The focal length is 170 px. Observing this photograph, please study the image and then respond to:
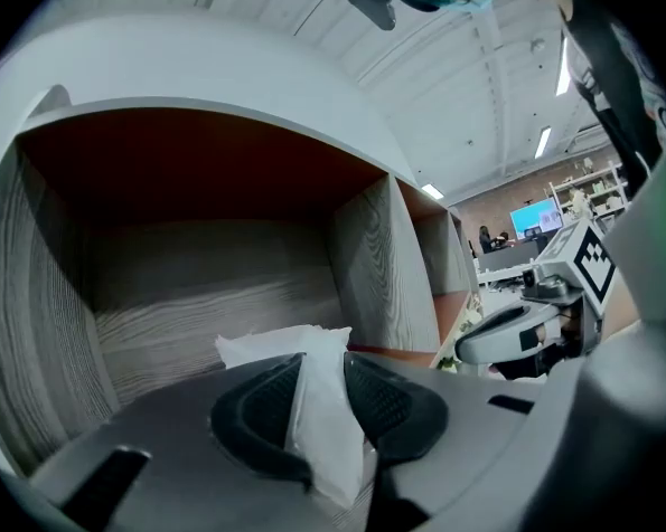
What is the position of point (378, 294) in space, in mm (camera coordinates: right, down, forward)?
(58, 35, 206)

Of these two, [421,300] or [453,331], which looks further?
[453,331]

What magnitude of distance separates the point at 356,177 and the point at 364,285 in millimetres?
132

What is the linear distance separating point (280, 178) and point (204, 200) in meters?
0.074

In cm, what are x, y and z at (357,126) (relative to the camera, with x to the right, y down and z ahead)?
(9.0, -48.6, 49.5)

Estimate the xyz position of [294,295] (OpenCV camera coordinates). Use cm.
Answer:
(-4.8, 3.7, 20.7)

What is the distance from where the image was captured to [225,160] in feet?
0.314

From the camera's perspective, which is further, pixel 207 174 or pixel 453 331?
pixel 453 331

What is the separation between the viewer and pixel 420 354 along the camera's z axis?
0.529 feet

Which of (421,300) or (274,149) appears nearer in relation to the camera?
(274,149)

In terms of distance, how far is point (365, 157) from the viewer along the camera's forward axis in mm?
144

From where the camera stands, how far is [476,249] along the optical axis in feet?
11.624

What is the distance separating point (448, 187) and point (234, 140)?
4.821 m

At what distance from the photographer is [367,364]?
8.2 centimetres

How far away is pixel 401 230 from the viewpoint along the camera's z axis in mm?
176

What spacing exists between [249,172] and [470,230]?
5.065 meters

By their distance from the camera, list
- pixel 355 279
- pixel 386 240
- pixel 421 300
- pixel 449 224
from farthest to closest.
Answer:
pixel 449 224, pixel 355 279, pixel 386 240, pixel 421 300

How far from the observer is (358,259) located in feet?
0.733

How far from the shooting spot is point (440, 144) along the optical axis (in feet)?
6.547

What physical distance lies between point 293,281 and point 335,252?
7.9 cm

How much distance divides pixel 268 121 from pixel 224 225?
12.9 cm

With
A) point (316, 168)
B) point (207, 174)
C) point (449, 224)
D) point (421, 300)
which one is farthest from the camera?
point (449, 224)

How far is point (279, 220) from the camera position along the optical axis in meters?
0.218
